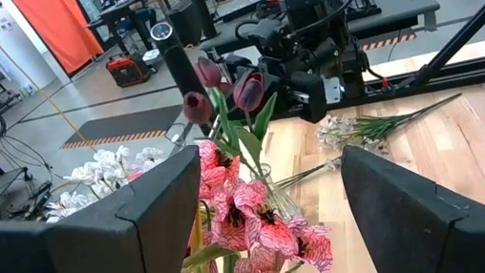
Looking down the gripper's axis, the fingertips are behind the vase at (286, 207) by 0.317 m.
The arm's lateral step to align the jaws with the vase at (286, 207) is 0.058 m right.
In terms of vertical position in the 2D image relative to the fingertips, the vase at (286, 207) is further down.
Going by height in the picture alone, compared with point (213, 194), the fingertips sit higher.
